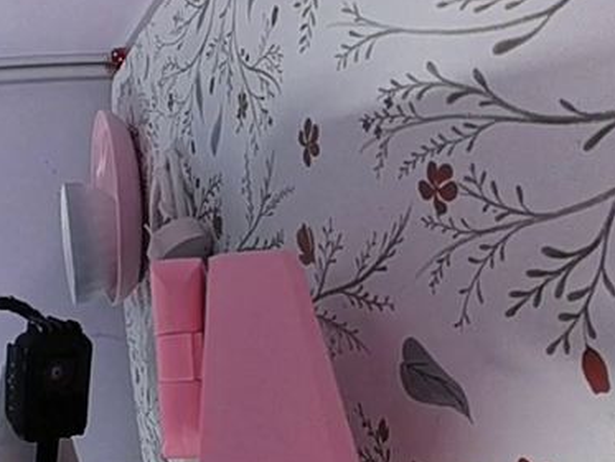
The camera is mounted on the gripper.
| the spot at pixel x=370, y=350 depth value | 18 cm |
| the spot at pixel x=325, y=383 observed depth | 12 cm |
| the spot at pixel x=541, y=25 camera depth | 11 cm |
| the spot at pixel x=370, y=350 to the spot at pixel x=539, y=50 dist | 11 cm |
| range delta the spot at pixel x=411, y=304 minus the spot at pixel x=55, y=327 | -7 cm |
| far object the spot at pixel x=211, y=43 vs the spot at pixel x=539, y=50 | The spot at pixel x=211, y=43 |
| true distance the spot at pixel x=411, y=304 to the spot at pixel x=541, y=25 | 9 cm |
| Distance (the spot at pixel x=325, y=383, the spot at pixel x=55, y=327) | 16 cm |
